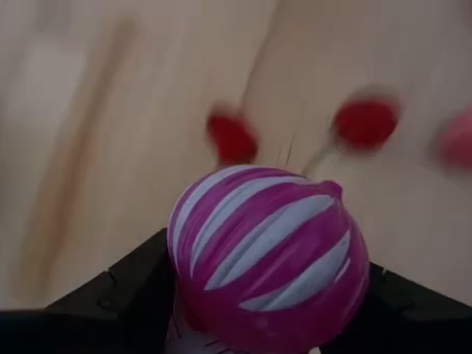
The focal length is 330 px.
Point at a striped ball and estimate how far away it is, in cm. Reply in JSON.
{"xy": [268, 257], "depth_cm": 6.4}
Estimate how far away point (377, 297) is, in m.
0.064
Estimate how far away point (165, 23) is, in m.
0.180
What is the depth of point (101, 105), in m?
0.182
